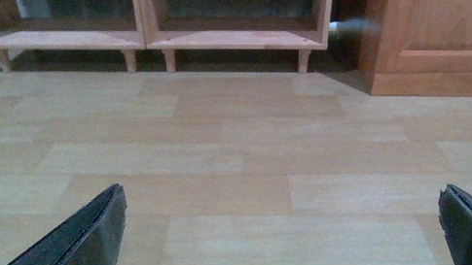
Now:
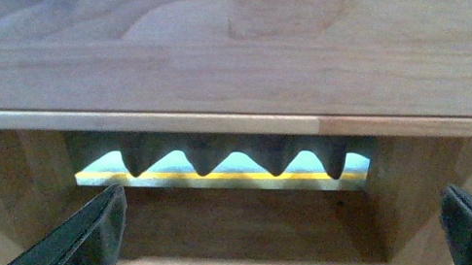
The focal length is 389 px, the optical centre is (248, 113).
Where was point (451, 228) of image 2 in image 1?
on the gripper
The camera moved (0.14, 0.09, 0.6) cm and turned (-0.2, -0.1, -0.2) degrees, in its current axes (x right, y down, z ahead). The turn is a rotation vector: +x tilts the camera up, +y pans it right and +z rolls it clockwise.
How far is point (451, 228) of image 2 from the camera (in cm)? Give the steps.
Same point in image 1: it moves with the camera, so can't triangulate
Depth ~ 9.7 cm
